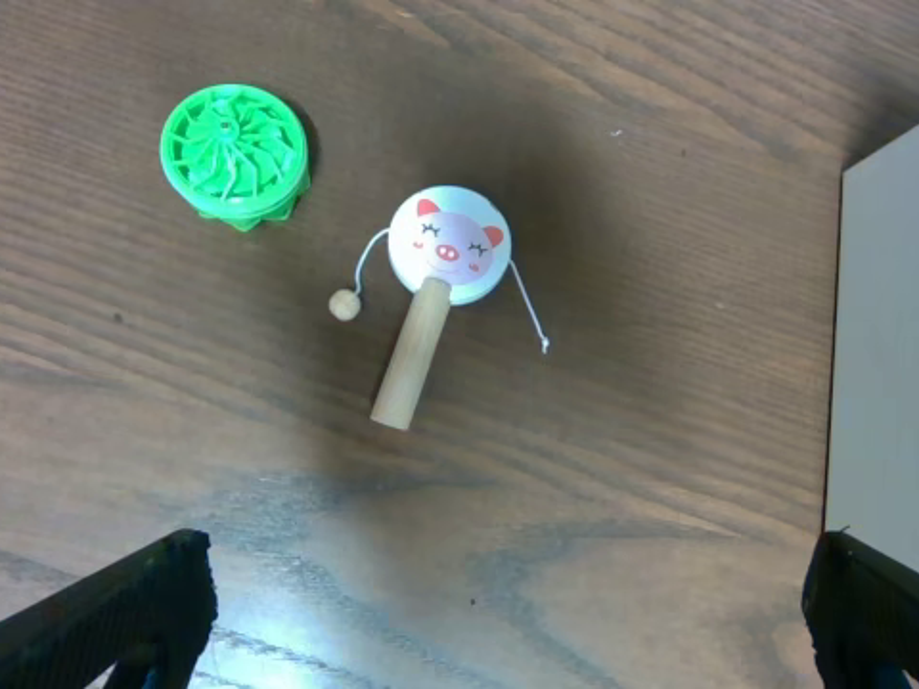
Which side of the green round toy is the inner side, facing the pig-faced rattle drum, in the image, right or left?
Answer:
right
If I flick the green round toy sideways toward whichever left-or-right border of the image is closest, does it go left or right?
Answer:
left
